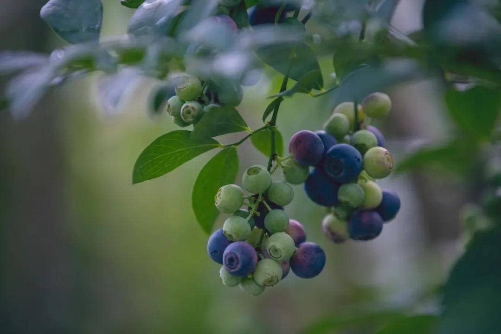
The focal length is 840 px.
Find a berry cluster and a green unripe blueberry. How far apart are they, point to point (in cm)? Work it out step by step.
Berry cluster: at (346, 169), depth ≈ 31.2 cm
Green unripe blueberry: at (256, 179), depth ≈ 29.6 cm
Offset in the image plane ≈ 3.4 cm
Depth offset = 31.2 - 29.6 = 1.6 cm
Distance = √(offset in the image plane² + depth offset²) = √(3.4² + 1.6²) = 3.8 cm
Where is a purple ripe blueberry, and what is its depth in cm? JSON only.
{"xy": [343, 163], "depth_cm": 31.2}
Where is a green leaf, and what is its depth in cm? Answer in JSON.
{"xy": [211, 184], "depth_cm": 32.8}
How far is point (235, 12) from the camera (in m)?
0.301
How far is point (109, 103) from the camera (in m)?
0.270
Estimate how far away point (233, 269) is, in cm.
29.2
